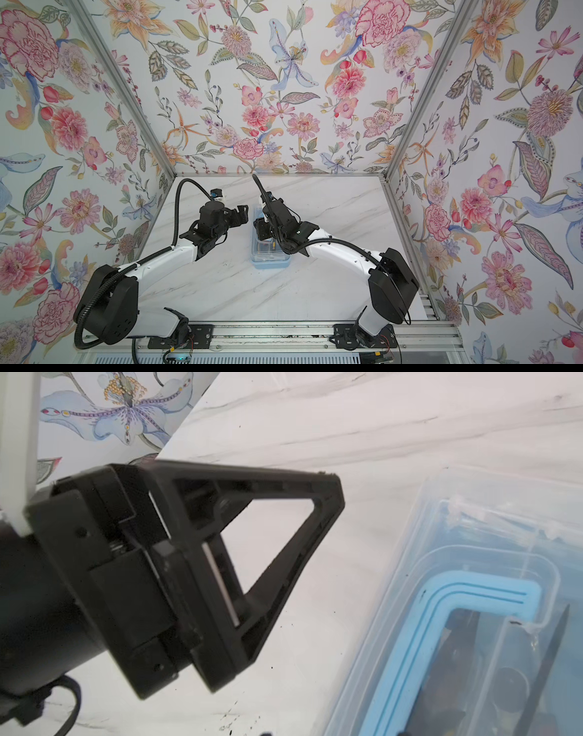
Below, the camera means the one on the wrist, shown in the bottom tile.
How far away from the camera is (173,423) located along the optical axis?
0.635 m

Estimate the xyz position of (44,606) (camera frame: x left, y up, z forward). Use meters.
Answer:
(0.079, -0.016, 0.119)

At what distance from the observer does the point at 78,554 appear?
10.3 centimetres

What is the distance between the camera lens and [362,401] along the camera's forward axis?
0.430 m

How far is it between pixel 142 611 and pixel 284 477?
0.064 meters

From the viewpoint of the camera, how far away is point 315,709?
0.288 metres

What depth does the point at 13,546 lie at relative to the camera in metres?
0.121

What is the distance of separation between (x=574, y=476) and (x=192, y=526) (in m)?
0.336

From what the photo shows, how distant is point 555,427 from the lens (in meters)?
0.302

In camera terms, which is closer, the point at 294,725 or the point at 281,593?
the point at 281,593

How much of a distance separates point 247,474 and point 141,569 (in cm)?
4.4

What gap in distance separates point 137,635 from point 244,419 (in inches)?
17.89

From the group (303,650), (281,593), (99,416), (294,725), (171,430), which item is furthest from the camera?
(171,430)

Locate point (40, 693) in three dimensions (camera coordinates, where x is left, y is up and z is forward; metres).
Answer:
(0.089, -0.047, 0.131)

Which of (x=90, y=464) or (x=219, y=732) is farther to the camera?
(x=90, y=464)

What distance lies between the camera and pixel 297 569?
0.135 metres

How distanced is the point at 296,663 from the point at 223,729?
0.289 ft

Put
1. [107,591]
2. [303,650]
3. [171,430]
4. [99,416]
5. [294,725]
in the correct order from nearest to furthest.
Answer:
1. [107,591]
2. [294,725]
3. [303,650]
4. [99,416]
5. [171,430]

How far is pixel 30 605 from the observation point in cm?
11.8

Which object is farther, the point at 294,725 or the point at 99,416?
the point at 99,416

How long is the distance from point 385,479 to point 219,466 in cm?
28.7

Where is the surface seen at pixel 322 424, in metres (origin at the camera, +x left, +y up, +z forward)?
(-0.043, 0.158, 0.441)

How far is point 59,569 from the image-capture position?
10.2 centimetres
